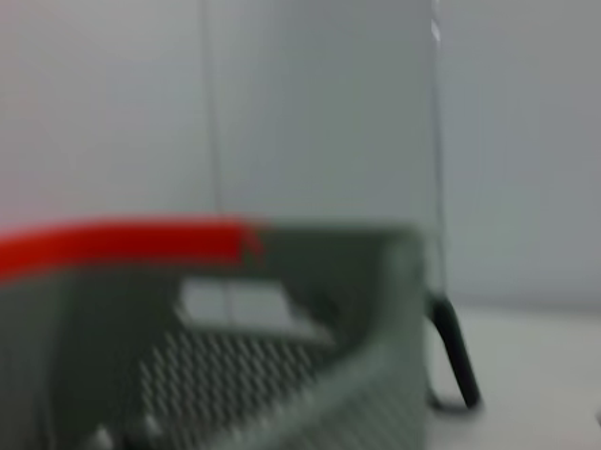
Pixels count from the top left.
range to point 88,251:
48 cm
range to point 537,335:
86 cm
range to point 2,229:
46 cm
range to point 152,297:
48 cm
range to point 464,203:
94 cm
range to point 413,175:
90 cm
